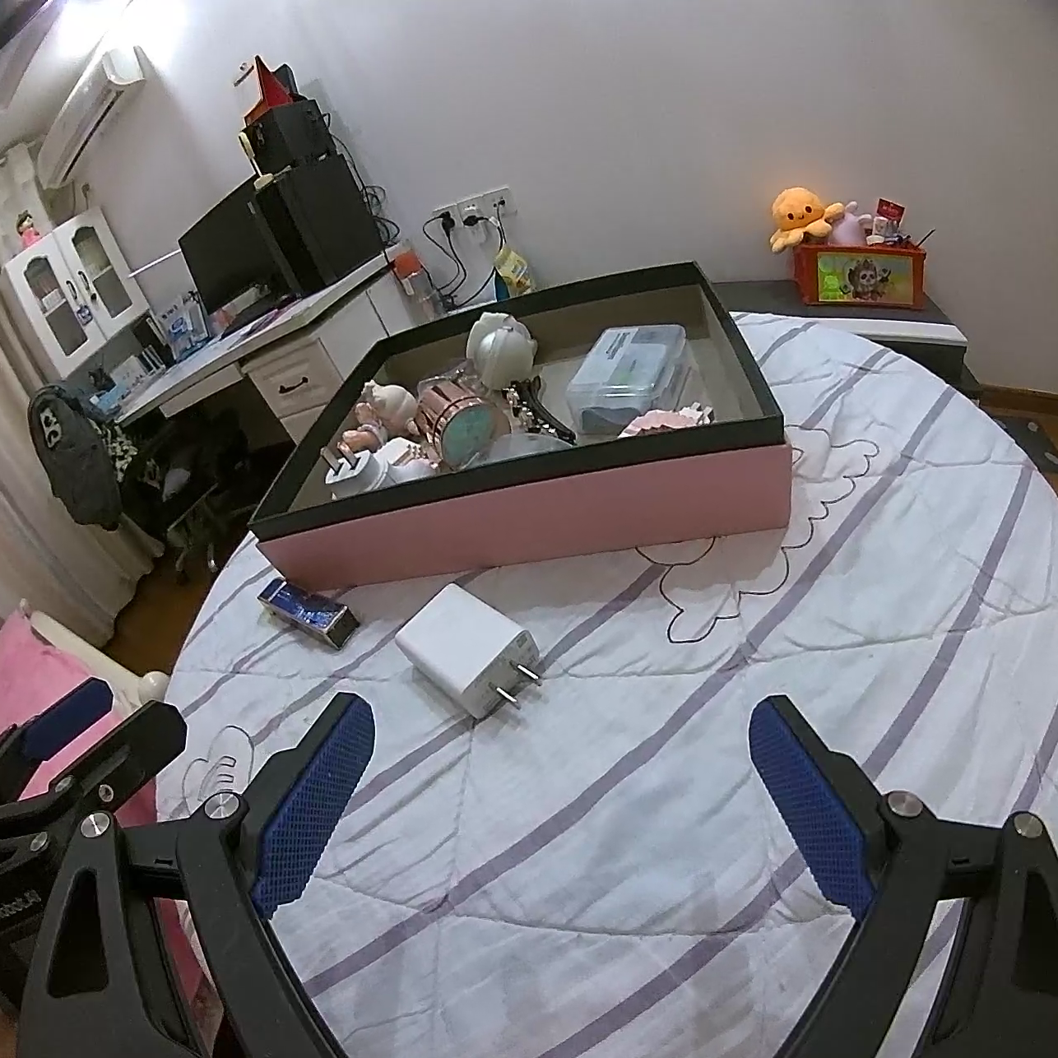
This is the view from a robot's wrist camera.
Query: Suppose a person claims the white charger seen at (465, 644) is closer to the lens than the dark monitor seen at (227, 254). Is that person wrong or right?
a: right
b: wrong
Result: a
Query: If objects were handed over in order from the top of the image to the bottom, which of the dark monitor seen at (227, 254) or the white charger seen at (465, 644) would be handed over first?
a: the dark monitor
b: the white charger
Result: a
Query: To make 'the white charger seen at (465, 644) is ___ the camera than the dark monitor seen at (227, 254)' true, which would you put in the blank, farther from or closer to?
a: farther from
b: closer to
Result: b
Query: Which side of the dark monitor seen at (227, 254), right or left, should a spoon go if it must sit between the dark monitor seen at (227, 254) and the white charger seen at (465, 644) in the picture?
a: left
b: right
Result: b
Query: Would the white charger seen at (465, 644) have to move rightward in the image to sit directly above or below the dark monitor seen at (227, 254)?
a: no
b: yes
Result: a
